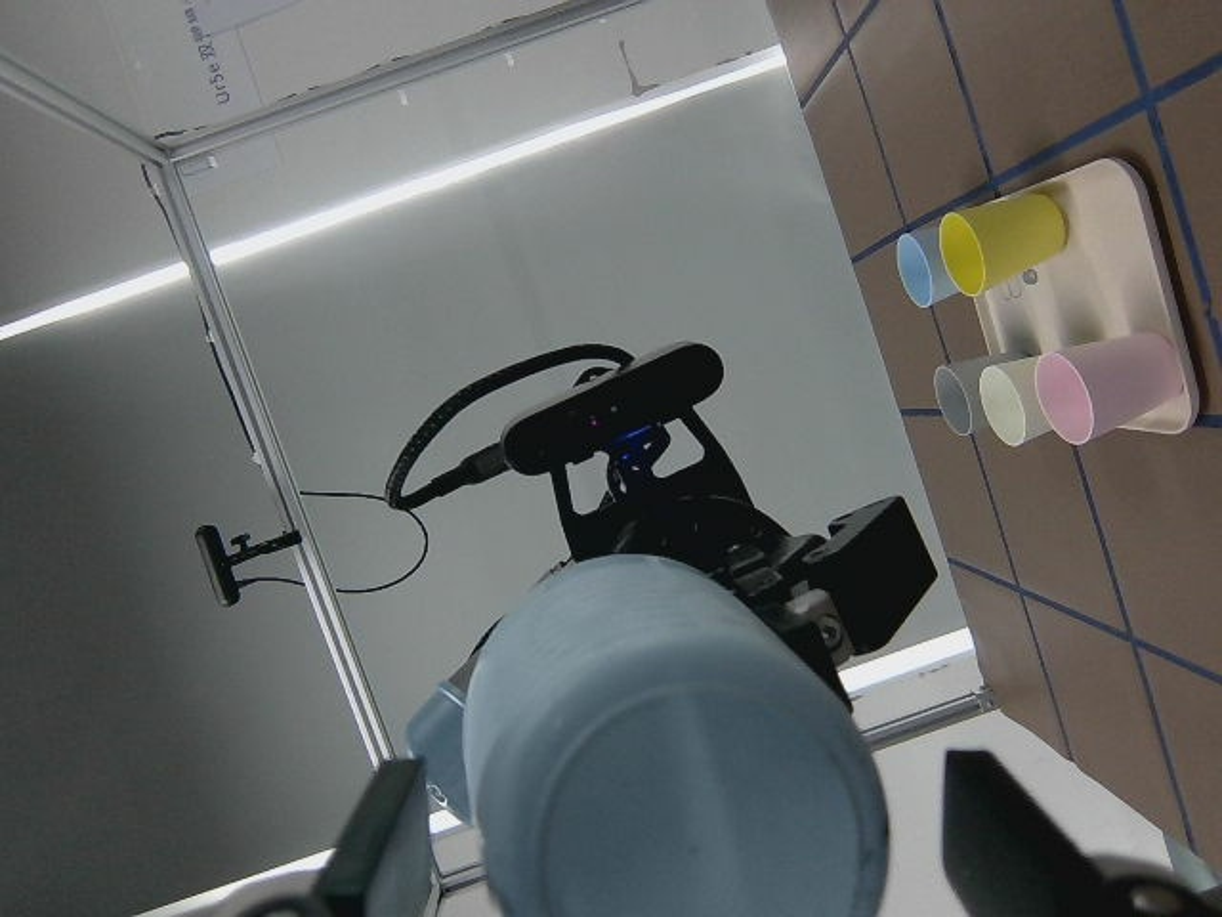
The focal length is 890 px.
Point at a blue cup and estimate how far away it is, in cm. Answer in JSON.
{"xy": [919, 256], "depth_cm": 88.3}
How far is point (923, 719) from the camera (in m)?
1.391
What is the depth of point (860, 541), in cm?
24.4
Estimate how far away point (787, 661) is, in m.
0.170
